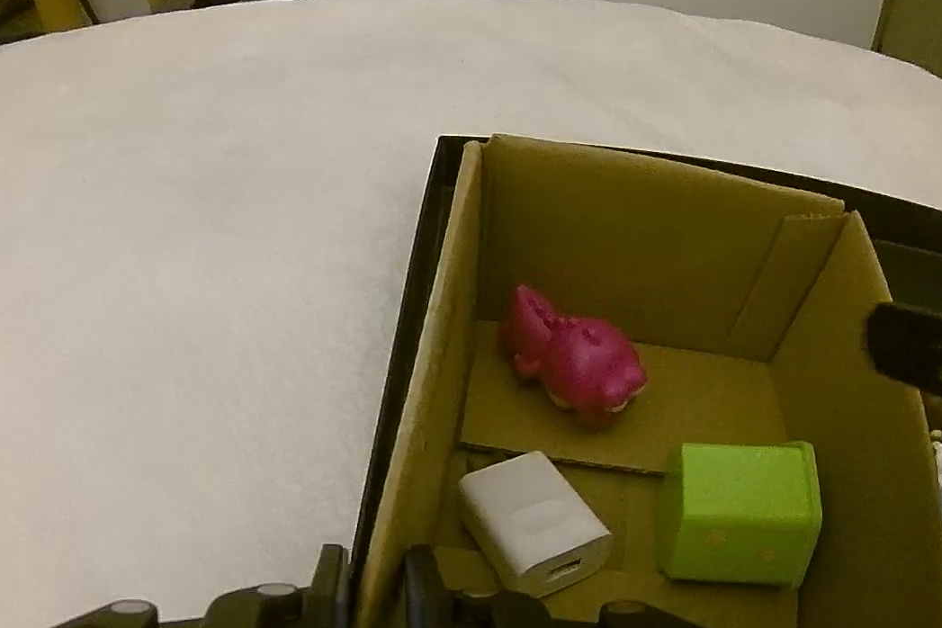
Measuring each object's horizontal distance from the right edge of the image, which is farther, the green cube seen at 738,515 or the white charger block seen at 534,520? the white charger block
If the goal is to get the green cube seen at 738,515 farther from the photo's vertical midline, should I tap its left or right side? left
